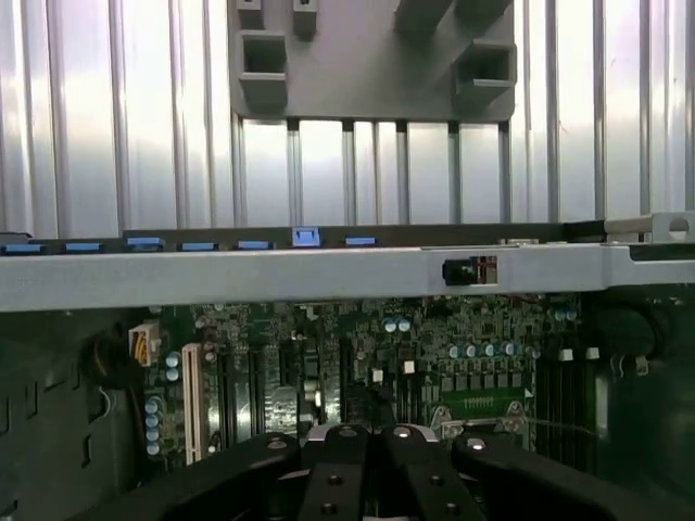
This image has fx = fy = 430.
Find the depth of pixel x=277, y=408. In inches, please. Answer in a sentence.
The estimated depth of pixel x=277, y=408 from the camera is 11.5 in.
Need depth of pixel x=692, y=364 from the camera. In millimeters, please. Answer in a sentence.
The estimated depth of pixel x=692, y=364 from the camera is 235 mm.
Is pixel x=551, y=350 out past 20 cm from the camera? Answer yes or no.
yes
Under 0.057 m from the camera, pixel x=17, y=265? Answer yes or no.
no
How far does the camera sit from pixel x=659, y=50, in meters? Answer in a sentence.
The distance from the camera to pixel x=659, y=50 is 0.340 m.
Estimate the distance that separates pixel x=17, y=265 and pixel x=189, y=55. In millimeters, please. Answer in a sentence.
The vector from pixel x=17, y=265 to pixel x=189, y=55 has a length of 220 mm.
